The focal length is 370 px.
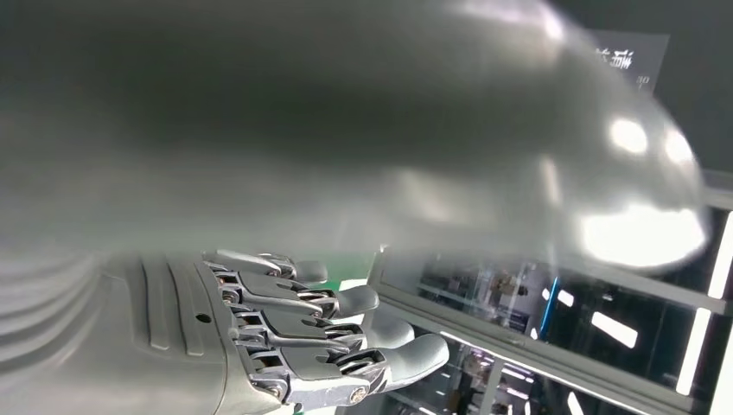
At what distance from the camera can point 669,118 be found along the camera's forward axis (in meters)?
0.259
